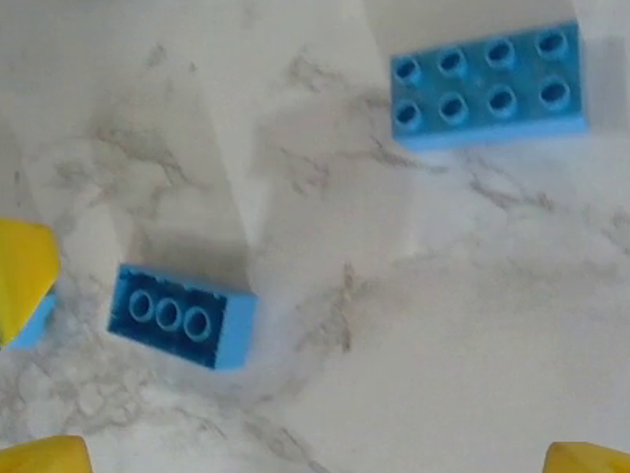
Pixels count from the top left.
Edge to edge, the studs-up brick spans three centimetres.
In the real world, the longest dimension of the studs-up brick is about six centimetres.
